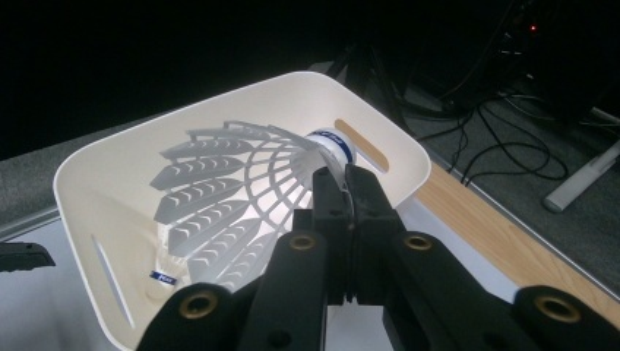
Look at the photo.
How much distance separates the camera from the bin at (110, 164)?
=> That's 10.4 in.
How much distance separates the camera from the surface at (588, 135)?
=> That's 62.0 in.
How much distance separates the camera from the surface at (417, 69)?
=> That's 59.3 in.
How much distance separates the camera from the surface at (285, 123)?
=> That's 14.7 in.
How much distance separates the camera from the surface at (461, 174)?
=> That's 53.1 in.
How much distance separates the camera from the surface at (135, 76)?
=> That's 44.9 in.
